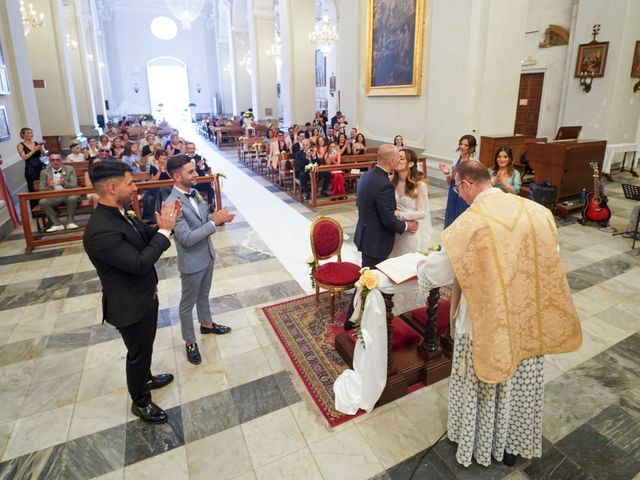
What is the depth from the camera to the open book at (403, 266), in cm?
295.3
